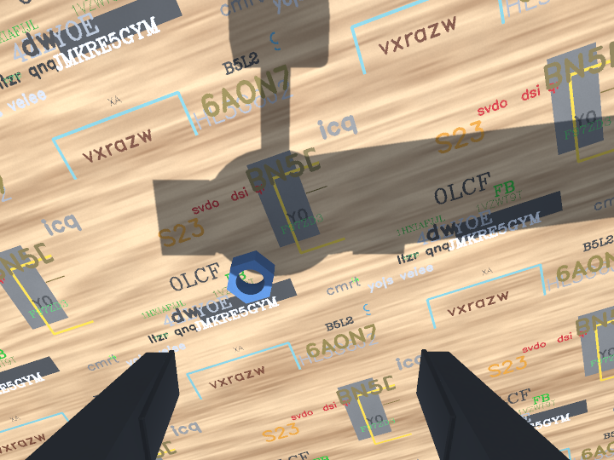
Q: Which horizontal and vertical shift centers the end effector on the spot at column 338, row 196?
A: Right by 23 mm, up by 16 mm
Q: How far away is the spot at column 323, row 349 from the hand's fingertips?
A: 164 mm
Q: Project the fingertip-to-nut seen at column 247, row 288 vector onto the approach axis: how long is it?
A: 127 mm
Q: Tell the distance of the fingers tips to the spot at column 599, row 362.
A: 274 mm
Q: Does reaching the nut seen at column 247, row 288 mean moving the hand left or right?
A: Left
